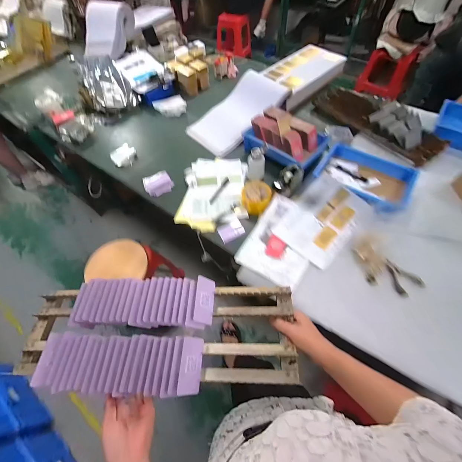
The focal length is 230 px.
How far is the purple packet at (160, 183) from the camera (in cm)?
94.8
